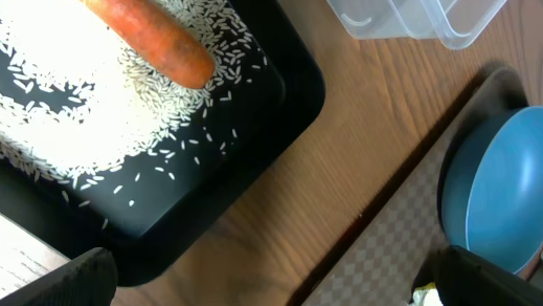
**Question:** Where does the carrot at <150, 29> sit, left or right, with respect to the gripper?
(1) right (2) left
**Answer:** (2)

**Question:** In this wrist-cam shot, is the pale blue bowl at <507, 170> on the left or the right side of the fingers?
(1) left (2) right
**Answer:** (2)

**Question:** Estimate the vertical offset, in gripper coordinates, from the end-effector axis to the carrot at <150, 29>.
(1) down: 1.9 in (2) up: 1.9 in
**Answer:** (2)

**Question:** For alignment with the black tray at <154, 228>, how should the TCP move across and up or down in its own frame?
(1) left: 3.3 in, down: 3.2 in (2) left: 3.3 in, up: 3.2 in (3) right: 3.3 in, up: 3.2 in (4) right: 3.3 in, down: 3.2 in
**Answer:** (1)

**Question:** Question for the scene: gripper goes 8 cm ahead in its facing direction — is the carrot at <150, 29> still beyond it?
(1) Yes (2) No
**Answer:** (1)

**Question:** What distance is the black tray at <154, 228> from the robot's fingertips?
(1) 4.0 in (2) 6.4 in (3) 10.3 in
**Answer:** (2)

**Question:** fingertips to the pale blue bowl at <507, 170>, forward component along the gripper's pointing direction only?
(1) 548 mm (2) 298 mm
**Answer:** (2)

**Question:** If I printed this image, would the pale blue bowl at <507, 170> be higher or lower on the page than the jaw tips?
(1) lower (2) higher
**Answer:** (2)

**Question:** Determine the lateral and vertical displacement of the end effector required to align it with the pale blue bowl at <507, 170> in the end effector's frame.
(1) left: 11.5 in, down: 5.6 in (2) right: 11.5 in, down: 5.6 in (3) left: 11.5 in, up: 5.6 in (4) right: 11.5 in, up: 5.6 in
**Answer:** (2)

